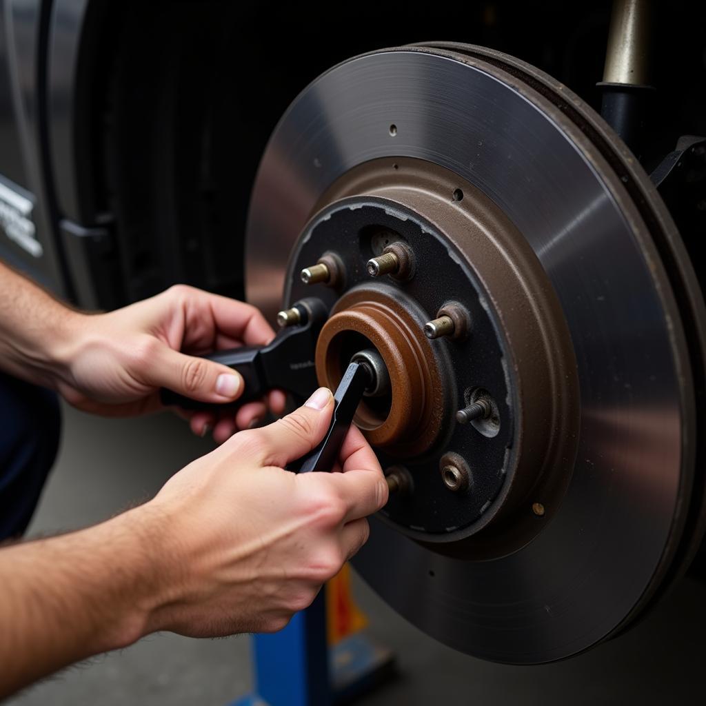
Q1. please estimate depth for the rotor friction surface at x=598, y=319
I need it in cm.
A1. I'd estimate 61.1 centimeters.

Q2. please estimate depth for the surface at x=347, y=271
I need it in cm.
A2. I'd estimate 72.3 centimeters.

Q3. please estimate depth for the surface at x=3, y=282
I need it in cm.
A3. I'd estimate 88.3 centimeters.

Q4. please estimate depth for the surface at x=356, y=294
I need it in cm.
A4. I'd estimate 71.0 centimeters.

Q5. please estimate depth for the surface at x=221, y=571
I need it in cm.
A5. I'd estimate 63.3 centimeters.

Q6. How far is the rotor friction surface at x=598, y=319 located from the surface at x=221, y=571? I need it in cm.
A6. 23.0 centimeters or so.

